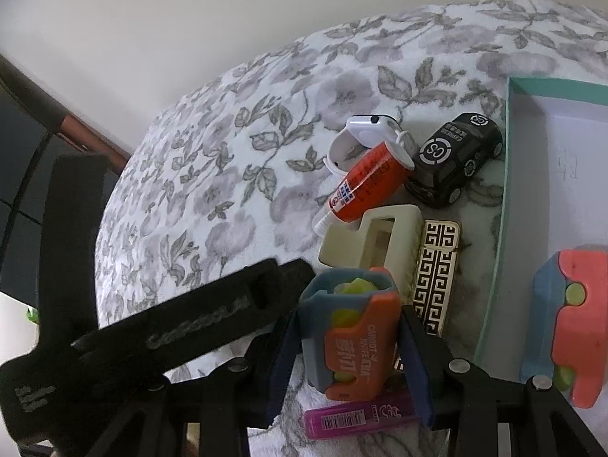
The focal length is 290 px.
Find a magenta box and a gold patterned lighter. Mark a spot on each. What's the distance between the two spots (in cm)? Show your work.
Magenta box: pixel (359, 418), depth: about 12.2 cm
Gold patterned lighter: pixel (433, 276), depth: about 13.6 cm
Difference across the image: about 8.0 cm
Depth difference = 13.6 - 12.2 = 1.4 cm
Total distance = sqrt(difference across the image^2 + depth difference^2) = sqrt(8.0^2 + 1.4^2) = 8.1 cm
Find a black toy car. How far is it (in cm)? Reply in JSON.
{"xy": [461, 155], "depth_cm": 14.5}
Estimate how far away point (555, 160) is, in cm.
13.5
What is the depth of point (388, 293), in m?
0.106
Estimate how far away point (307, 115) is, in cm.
26.3
